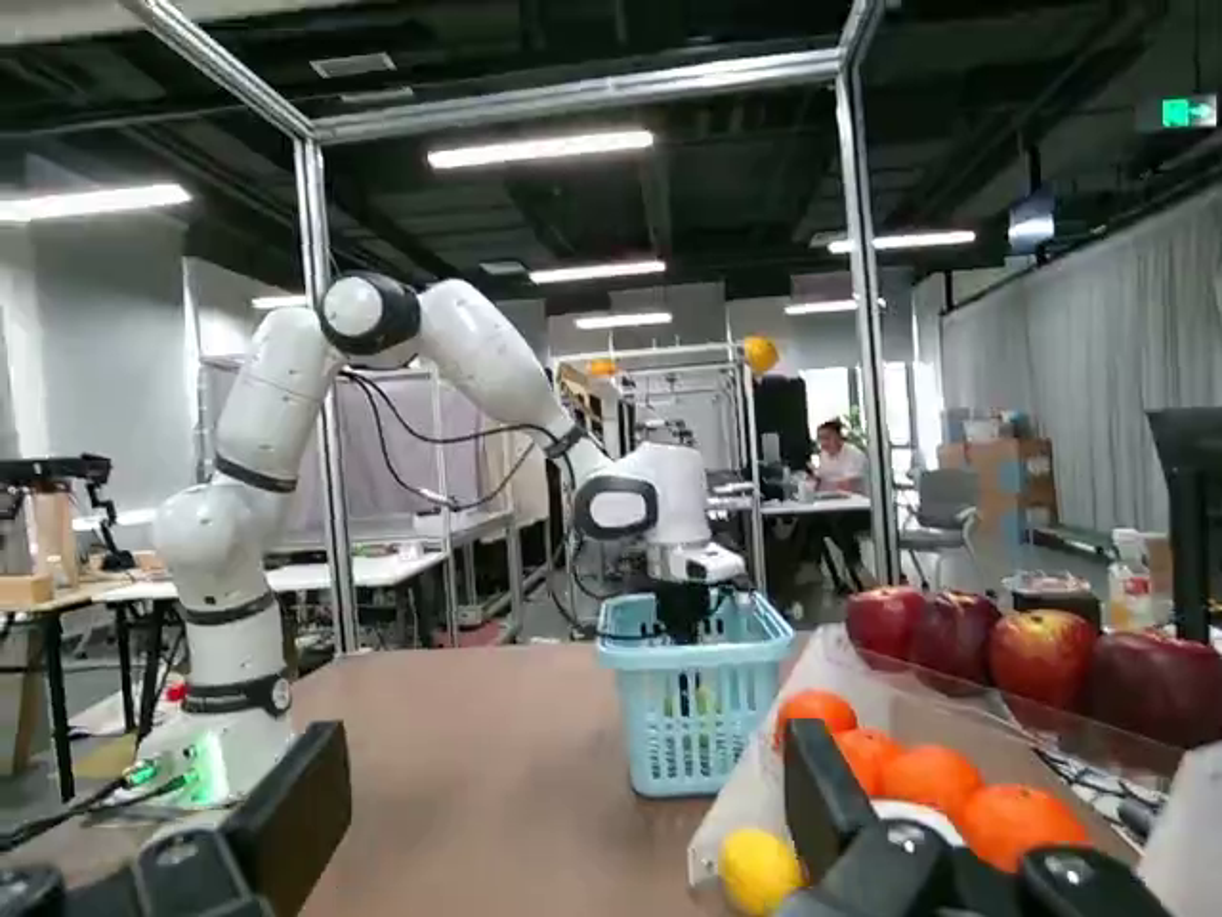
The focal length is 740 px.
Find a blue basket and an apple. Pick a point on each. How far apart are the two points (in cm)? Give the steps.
Blue basket: pixel (694, 702), depth ≈ 83.0 cm
Apple: pixel (951, 631), depth ≈ 58.7 cm
Difference across the image ≈ 22.4 cm
Depth difference = 83.0 - 58.7 = 24.3 cm
Straight-line distance = √(difference across the image² + depth difference²) = √(22.4² + 24.3²) = 33.0 cm
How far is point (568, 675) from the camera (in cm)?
137.3
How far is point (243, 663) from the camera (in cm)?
91.2
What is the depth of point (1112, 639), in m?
0.478
